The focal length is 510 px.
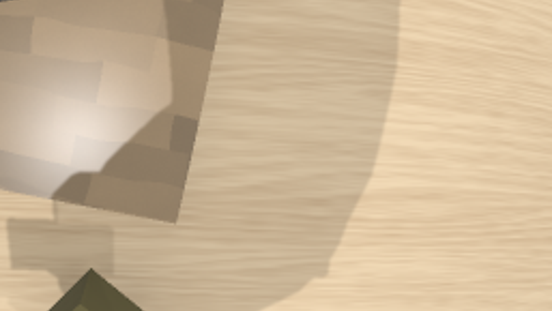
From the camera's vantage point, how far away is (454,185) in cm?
20.3

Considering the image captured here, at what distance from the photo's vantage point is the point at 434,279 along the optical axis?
0.212m

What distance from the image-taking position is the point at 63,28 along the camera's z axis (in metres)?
0.155

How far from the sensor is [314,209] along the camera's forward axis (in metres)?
0.192

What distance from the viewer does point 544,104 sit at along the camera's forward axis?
0.205 meters

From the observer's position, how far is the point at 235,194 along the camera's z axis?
0.603 ft

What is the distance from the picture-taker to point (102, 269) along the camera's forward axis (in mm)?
179
